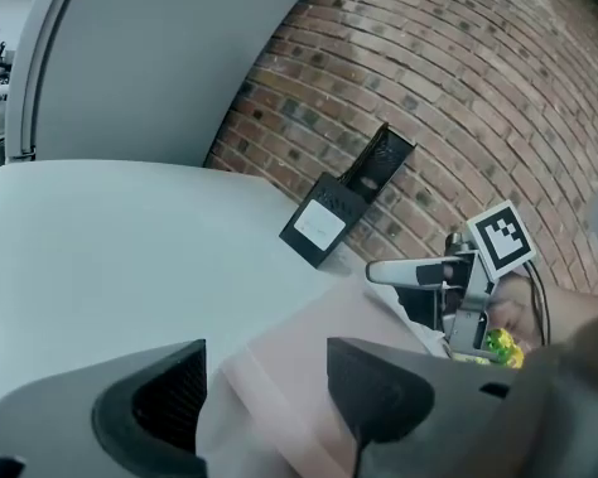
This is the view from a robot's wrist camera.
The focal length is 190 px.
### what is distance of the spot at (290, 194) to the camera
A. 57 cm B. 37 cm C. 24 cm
A

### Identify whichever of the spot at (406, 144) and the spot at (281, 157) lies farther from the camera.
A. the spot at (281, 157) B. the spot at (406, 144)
A

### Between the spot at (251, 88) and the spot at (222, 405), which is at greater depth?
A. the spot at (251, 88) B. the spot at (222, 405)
A

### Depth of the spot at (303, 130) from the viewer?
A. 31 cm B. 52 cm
B

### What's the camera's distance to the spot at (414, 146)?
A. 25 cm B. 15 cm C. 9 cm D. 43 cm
D

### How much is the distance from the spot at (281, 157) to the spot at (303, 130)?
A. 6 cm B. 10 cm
B

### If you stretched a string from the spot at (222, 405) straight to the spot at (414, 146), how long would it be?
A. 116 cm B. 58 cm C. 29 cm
B

